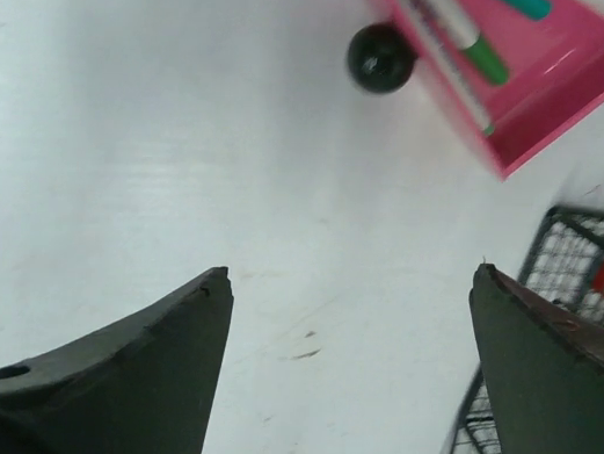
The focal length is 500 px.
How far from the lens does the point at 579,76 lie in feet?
0.78

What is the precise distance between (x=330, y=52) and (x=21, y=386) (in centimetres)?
20.2

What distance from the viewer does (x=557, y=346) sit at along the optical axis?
0.08 metres

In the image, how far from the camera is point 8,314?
26.4 cm

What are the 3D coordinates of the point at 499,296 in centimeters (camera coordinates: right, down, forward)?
(4.8, 1.7, 11.7)

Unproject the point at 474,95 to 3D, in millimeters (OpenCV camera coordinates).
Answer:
(86, -65, 239)

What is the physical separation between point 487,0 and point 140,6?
15.4cm

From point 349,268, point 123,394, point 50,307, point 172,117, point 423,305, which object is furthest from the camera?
point 423,305

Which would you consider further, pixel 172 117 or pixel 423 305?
pixel 423 305

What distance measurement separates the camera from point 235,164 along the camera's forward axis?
0.824ft

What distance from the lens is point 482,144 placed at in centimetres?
22.6

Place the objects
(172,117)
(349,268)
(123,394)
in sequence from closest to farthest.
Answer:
(123,394), (172,117), (349,268)

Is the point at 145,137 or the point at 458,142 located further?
the point at 458,142

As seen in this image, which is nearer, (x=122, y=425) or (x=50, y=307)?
(x=122, y=425)

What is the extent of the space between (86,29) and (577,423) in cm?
21.9

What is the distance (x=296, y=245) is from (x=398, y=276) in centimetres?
7.1

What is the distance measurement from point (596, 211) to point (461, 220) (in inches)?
4.04

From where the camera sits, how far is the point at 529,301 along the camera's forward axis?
0.343 ft

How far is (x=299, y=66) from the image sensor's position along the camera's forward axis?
0.23 m

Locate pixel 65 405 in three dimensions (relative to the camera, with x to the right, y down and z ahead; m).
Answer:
(-0.030, 0.023, 0.068)

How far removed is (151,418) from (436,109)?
215 mm

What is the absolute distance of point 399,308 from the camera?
31.9cm

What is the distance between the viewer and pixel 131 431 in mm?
86
